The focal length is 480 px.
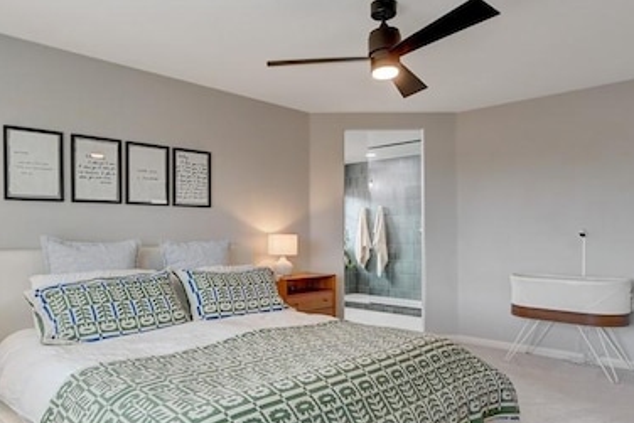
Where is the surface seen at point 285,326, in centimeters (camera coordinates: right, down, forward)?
(-20, 70, 285)

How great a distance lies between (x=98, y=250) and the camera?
311 cm

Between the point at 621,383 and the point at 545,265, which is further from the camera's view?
the point at 545,265

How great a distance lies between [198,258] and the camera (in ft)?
12.0

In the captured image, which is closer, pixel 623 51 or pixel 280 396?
pixel 280 396

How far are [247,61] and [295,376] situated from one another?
8.27 ft

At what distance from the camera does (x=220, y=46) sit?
10.9 ft

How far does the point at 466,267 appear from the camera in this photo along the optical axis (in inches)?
211

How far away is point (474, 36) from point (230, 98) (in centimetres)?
210

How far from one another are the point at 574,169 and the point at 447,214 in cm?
123

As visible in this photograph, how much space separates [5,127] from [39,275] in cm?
100

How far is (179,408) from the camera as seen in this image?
1.53 metres

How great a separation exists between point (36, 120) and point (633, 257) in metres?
4.91

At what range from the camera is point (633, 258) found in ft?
14.7

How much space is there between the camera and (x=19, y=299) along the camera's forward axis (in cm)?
286

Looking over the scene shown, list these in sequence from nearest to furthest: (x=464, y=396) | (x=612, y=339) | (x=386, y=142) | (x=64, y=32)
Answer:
(x=464, y=396) < (x=64, y=32) < (x=612, y=339) < (x=386, y=142)

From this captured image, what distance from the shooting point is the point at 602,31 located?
3398 millimetres

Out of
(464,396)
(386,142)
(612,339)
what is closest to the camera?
(464,396)

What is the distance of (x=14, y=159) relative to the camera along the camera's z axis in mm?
2991

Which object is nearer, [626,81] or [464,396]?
[464,396]

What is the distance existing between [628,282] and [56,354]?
14.0 feet

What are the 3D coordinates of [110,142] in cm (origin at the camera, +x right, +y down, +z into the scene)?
(-156, -51, 350)

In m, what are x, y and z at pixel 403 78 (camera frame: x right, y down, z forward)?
(0.48, -0.76, 2.90)
